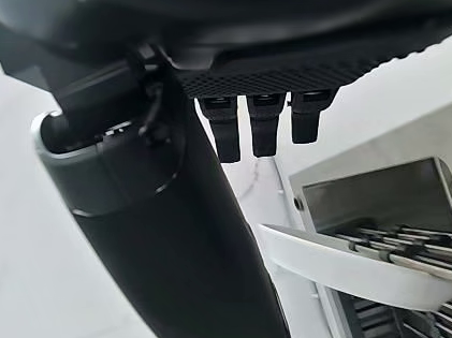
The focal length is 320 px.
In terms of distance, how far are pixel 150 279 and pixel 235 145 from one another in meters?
0.105

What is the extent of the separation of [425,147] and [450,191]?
2.5 cm

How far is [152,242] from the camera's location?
6.1cm

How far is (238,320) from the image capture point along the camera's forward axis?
70 mm

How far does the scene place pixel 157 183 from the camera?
2.28 inches

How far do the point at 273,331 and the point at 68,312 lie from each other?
626 millimetres

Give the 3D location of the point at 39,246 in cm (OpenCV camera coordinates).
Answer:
(-34.1, 14.1, 58.2)

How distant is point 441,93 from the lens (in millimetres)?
150

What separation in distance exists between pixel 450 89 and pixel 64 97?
0.509ft

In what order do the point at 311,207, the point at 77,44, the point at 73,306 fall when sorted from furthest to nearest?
the point at 73,306
the point at 311,207
the point at 77,44

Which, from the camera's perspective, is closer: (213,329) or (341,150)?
(213,329)

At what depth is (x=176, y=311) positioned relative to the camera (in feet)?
0.218

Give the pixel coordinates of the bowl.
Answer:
(353, 263)

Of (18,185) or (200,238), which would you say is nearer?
(200,238)

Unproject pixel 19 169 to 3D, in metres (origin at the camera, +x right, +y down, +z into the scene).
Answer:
(-0.378, 0.000, 0.590)

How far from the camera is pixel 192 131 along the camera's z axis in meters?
0.062

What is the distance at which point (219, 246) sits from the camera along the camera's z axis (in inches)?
2.52

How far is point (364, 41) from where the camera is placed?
0.053 metres
